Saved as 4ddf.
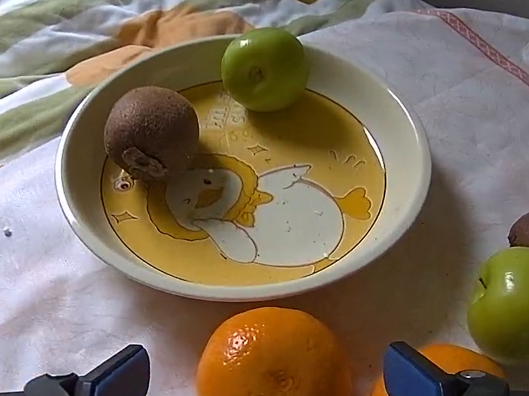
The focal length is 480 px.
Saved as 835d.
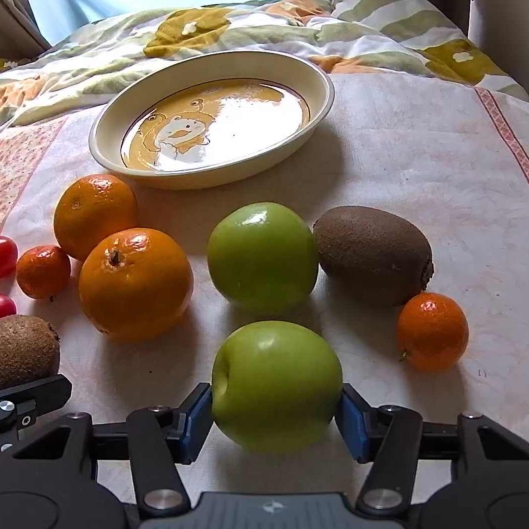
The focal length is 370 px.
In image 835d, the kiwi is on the right.
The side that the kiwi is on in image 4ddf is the left.
